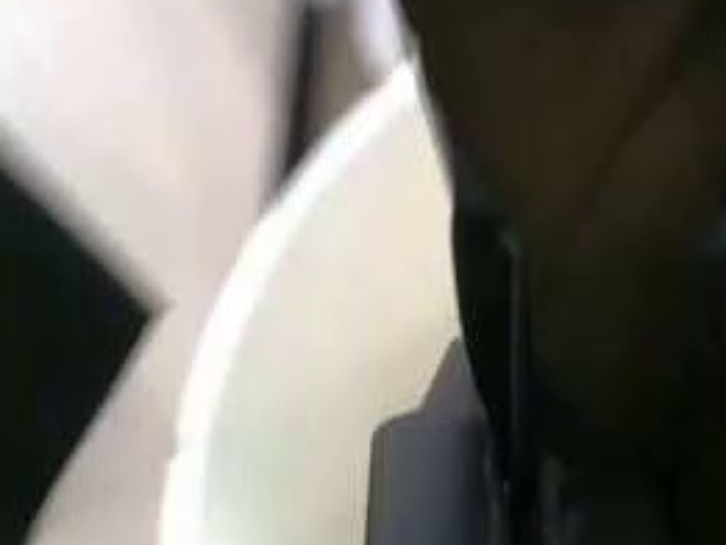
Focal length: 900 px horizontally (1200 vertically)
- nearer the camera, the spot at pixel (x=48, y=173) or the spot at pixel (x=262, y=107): the spot at pixel (x=48, y=173)
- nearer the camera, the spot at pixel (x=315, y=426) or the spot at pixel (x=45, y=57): the spot at pixel (x=315, y=426)
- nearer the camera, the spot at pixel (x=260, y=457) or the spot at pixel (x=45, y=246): the spot at pixel (x=260, y=457)
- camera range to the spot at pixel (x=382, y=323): 45.7 cm
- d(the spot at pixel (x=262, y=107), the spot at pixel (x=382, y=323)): 45.7 cm
